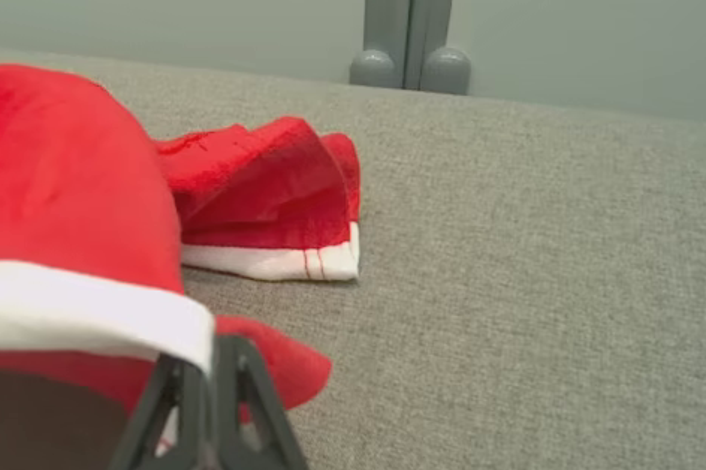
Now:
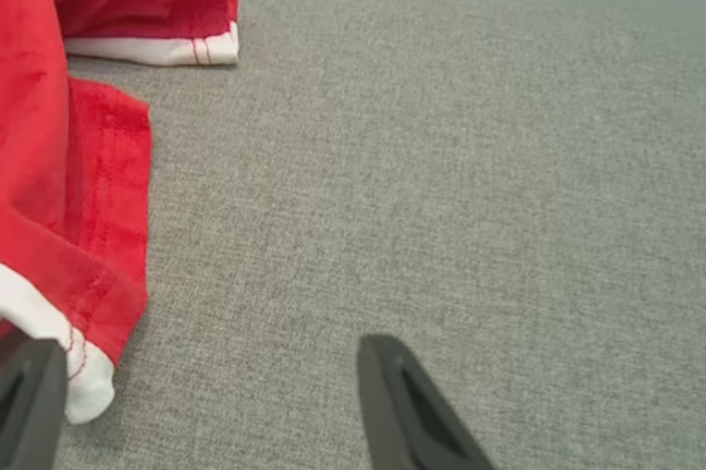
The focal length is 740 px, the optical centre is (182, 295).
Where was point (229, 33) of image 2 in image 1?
[348, 241]
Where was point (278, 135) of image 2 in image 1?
[406, 393]
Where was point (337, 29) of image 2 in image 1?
[481, 219]
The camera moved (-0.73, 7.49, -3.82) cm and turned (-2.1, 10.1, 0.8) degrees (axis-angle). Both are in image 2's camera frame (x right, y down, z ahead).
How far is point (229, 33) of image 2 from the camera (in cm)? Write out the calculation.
Match in image 1: (348, 241)
Lens distortion: small
Without the rotation = (348, 241) rotated by (2.1, -10.1, -0.8) degrees = (214, 214)
Parallax in y = 214 − 33 = 181 px
Pixels from centre = 214 − 295 = -81 px
Depth = (focal length × move down − pixels from centre × move ahead) ÷ parallax = (740 × 7.49 − (-81) × (-3.82)) ÷ 181 = (5542.6 − 309.42) ÷ 181 = 5233.18 ÷ 181 = 28.9 cm
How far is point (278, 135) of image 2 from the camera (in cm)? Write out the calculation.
Match in image 1: (406, 393)
Lens distortion: small
Without the rotation = (406, 393) rotated by (2.1, -10.1, -0.8) degrees = (270, 360)
Parallax in y = 360 − 135 = 225 px
Pixels from centre = 360 − 295 = 65 px
Depth = (focal length × move down − pixels from centre × move ahead) ÷ parallax = (740 × 7.49 − 65 × (-3.82)) ÷ 225 = (5542.6 − (-248.3)) ÷ 225 = 5790.9 ÷ 225 = 25.7 cm
